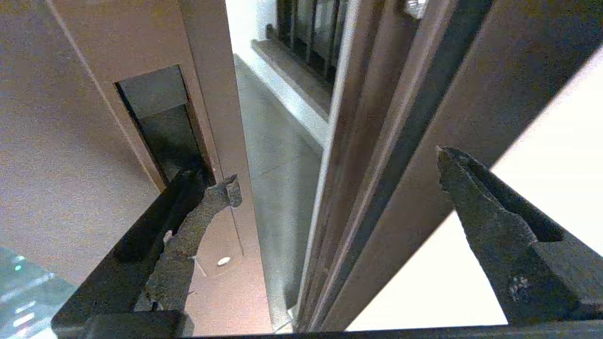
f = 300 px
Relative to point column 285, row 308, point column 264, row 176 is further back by 26.6 cm.
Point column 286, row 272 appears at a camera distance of 109.9 cm.
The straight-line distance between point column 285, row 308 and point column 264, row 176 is 53.3 cm.
